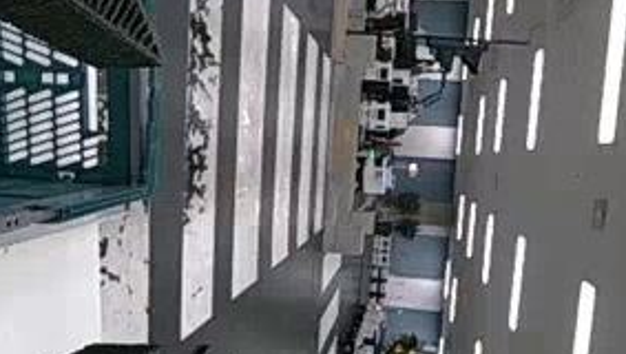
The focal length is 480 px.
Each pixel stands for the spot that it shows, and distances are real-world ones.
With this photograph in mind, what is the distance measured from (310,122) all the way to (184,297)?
3182mm

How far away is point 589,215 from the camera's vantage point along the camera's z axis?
154.98 inches

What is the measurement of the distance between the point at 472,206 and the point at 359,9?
5725 mm

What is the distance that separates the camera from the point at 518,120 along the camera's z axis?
693.5cm

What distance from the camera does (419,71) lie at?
431.03 inches

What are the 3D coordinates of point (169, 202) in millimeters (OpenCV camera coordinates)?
(-686, 126, 2347)

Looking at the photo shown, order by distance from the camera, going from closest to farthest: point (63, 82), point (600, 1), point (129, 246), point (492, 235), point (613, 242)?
1. point (63, 82)
2. point (129, 246)
3. point (613, 242)
4. point (600, 1)
5. point (492, 235)

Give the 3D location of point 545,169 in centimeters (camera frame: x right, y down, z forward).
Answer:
(268.1, -9.0, 538.1)

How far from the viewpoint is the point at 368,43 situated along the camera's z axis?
6.662 m

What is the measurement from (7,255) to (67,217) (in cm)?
20.6

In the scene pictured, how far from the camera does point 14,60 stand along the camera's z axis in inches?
17.52

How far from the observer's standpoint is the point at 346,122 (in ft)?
24.271

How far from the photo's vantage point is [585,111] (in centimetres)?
430.4

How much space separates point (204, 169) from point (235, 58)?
795 mm

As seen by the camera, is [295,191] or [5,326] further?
[295,191]

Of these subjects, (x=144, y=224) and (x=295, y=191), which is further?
(x=295, y=191)

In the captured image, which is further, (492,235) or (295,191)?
(492,235)

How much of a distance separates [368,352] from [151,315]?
854.0 centimetres

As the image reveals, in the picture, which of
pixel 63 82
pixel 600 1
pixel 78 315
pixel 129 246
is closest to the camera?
pixel 63 82

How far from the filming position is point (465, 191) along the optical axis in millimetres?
12088

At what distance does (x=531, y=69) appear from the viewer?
6420 mm

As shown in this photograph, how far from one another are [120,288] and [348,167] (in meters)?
5.752

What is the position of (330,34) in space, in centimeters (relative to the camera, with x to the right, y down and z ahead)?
(23.7, -179.9, 617.7)
